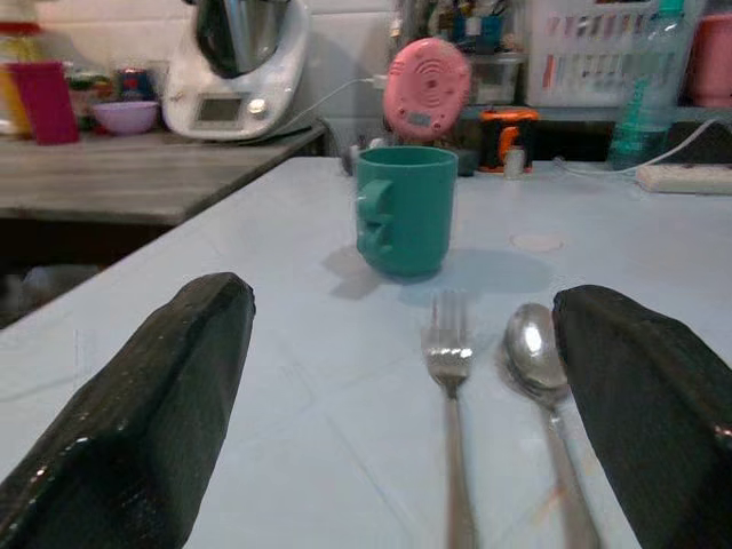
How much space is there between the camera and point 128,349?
2.67 inches

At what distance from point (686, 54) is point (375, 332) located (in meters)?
0.591

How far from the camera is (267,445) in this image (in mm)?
209

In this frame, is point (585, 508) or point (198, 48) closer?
point (585, 508)

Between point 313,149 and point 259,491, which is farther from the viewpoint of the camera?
point 313,149

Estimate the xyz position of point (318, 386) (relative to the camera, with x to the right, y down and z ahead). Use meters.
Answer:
(-0.024, 0.062, 0.245)

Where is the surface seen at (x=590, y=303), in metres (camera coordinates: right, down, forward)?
(0.043, 0.007, 0.089)

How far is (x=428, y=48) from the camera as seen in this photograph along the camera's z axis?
65.9 cm

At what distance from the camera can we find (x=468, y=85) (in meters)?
0.685

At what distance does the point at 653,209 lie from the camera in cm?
50.3

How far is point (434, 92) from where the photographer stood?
2.217 ft

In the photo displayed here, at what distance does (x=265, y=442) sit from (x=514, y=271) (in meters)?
0.234

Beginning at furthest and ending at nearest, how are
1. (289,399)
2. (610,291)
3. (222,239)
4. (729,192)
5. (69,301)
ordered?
(729,192) > (222,239) > (69,301) > (289,399) > (610,291)

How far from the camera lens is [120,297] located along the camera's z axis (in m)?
0.338

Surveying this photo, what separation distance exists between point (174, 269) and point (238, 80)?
59.9 cm

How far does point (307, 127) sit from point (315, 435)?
0.840 m

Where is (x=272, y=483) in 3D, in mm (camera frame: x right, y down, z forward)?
(-38, 88, 191)

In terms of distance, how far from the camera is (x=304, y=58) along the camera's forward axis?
860 millimetres

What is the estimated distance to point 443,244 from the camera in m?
0.345

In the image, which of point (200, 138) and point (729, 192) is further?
point (200, 138)

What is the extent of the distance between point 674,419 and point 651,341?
1.2 cm

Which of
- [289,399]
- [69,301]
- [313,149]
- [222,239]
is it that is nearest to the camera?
[289,399]

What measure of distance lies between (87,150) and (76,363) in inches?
29.12
